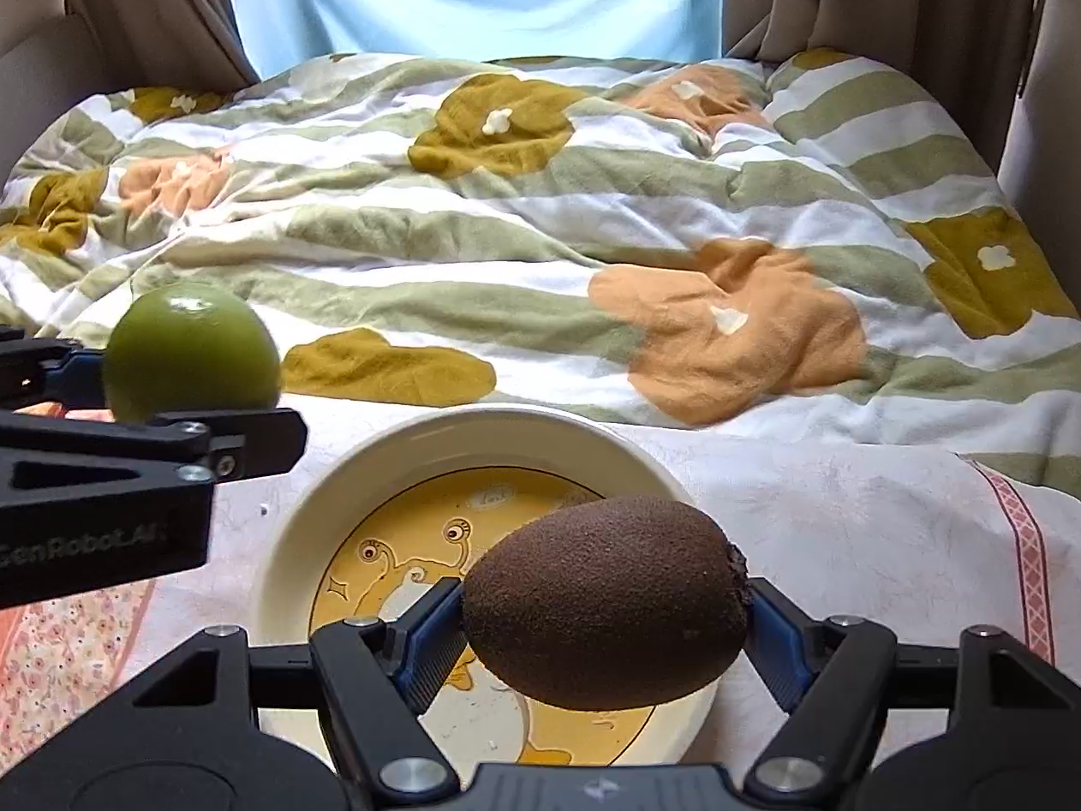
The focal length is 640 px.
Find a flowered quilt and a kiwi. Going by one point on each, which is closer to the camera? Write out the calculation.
Flowered quilt: pixel (777, 253), depth: about 67.6 cm
Kiwi: pixel (606, 605), depth: about 11.5 cm
Depths: 11.5 < 67.6
Closer: kiwi
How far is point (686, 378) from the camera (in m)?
0.58
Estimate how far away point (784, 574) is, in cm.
28.1
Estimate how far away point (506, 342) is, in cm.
61.8
